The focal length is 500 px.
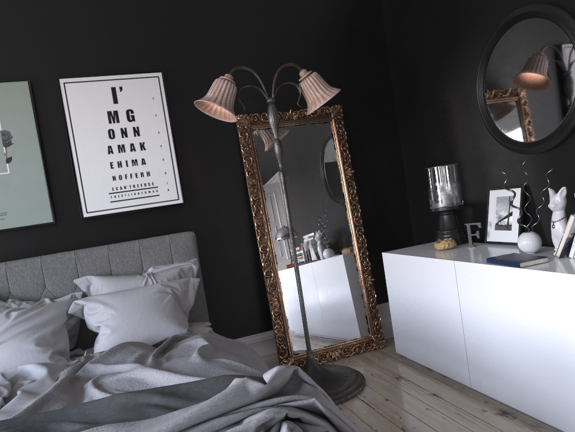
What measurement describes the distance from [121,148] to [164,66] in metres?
0.77

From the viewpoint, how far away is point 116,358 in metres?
2.77

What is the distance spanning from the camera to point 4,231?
367 centimetres

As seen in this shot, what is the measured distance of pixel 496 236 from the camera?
359 centimetres

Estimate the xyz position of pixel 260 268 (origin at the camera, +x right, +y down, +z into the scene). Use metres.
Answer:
(-0.23, 0.36, 4.29)

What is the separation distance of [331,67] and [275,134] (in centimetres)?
125

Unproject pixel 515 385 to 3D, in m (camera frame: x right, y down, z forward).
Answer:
(1.30, 0.91, 2.85)

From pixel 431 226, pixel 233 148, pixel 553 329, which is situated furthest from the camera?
pixel 431 226

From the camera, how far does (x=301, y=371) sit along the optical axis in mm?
2063

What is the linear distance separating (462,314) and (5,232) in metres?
3.28

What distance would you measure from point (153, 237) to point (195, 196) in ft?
1.64

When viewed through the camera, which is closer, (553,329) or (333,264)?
(553,329)

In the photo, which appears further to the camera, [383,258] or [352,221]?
[352,221]

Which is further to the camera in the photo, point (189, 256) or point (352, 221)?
point (352, 221)

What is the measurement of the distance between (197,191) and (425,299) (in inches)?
78.3

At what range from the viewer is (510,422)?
2824mm

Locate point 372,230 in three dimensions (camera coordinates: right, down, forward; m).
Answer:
(0.79, 0.05, 4.64)

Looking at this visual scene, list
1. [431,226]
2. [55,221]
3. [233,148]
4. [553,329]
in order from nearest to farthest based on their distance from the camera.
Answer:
[553,329] → [55,221] → [233,148] → [431,226]

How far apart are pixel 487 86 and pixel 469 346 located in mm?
1810

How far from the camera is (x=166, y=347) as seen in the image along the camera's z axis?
297 cm

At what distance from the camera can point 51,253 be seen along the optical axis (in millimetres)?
3770

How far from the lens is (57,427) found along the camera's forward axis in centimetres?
187

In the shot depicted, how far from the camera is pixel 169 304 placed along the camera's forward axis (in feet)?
11.1
